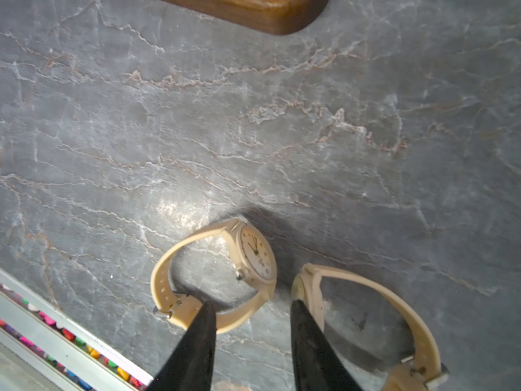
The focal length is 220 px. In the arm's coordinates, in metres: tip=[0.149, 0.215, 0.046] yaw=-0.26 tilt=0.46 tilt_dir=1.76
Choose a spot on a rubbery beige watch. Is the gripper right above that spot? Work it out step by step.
Rubbery beige watch: at (253, 258)
Spot straight below the gripper: (258, 297)
Gap right in the image ≈ -0.002 m
Gap up in the image ≈ 0.019 m
Image right, in the arm's axes = (cos(yaw), sin(yaw)) = (cos(-0.26), sin(-0.26)) = (0.966, -0.257)
Image up, in the arm's axes = (-sin(yaw), cos(yaw)) = (0.257, 0.966)
Move = gap right × image right + gap up × image up = -0.002 × (0.966, -0.257) + 0.019 × (0.257, 0.966) = (0.003, 0.019) m
New position = tip + move = (0.149, 0.215) + (0.003, 0.019) = (0.152, 0.234) m
Length of the move = √(0.003² + 0.019²) = 0.019 m
Lined up (within 0.02 m)? 0.019 < 0.02, so yes
